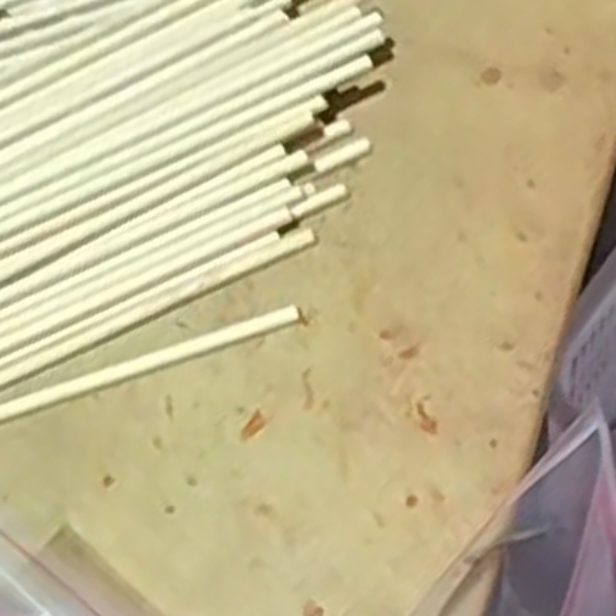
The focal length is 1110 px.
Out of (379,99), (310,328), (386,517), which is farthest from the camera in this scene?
(379,99)

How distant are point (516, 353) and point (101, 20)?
19.1 centimetres

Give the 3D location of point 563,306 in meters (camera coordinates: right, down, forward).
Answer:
(0.079, -0.001, 0.342)

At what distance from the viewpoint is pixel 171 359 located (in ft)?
1.183

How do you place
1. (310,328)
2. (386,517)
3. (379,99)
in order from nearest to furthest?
(386,517) → (310,328) → (379,99)

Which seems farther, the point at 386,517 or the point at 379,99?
the point at 379,99

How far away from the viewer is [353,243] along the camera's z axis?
0.368 meters

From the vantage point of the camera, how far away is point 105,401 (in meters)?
0.360

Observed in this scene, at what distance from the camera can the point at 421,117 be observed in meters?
0.387

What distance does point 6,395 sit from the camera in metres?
0.365

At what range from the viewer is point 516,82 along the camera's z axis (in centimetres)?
38.4

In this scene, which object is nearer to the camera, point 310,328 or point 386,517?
point 386,517

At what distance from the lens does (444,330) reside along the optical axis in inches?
13.63

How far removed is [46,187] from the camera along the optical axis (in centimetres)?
38.2

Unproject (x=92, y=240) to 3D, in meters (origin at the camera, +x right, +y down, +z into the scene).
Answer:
(-0.067, -0.020, 0.377)

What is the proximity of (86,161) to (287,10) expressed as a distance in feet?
0.289

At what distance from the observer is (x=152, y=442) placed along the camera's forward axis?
35.1 centimetres

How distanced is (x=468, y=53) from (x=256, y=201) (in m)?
0.092

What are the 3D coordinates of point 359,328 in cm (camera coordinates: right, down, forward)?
(1.6, 0.7, 35.4)

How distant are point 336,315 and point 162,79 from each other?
104 millimetres

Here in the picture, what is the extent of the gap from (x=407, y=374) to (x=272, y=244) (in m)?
0.065

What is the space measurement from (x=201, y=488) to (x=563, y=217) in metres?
0.142

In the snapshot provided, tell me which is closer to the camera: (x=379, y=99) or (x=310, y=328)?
(x=310, y=328)
